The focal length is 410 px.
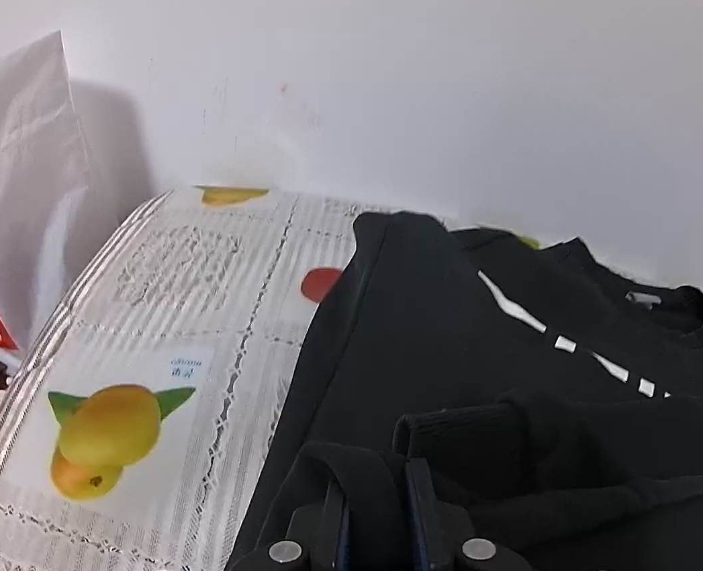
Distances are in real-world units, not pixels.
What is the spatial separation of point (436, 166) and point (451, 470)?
275 mm

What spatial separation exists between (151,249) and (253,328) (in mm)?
115

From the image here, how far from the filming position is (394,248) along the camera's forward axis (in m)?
0.220

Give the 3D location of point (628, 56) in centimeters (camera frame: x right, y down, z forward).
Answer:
(22.6, -21.2, 25.8)

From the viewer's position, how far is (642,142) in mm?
301

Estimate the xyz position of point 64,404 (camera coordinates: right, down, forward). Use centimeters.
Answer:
(-14.9, 5.2, 16.9)

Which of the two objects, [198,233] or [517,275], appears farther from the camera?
[198,233]

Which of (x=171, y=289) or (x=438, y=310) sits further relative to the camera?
(x=171, y=289)

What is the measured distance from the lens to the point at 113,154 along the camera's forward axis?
1.122 feet

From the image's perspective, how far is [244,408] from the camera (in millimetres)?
184

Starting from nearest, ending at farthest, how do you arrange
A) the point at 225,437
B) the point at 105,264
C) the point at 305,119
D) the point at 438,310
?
1. the point at 225,437
2. the point at 438,310
3. the point at 105,264
4. the point at 305,119

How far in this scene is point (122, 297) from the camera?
0.234m

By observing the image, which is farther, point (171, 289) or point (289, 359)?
point (171, 289)

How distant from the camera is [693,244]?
34.8 cm

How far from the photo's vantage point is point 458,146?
33.3 cm

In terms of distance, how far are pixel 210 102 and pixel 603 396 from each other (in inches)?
14.37

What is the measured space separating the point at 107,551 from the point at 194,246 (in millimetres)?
208

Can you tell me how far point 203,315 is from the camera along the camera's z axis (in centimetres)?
22.8

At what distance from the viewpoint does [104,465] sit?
148 mm

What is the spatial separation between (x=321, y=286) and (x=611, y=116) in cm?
29.2

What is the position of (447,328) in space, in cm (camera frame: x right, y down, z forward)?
(4.5, 2.0, 19.1)

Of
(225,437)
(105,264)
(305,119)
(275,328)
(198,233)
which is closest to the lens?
(225,437)

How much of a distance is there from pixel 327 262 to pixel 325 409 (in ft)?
0.464
